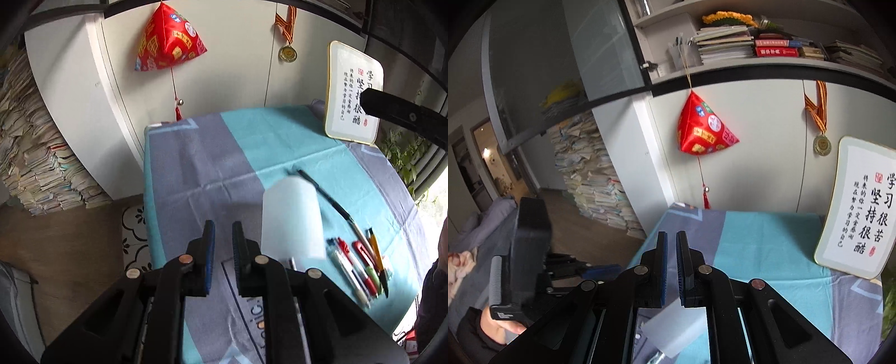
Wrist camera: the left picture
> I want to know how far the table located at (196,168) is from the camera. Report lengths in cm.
Around 28.2 cm
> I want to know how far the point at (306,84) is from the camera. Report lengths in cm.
Around 57.5 cm
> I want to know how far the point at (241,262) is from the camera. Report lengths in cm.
Around 7.8 cm
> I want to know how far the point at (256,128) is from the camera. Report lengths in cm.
Around 34.6 cm
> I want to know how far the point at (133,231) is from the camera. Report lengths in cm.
Around 72.7 cm
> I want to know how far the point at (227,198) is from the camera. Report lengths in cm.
Around 25.1 cm
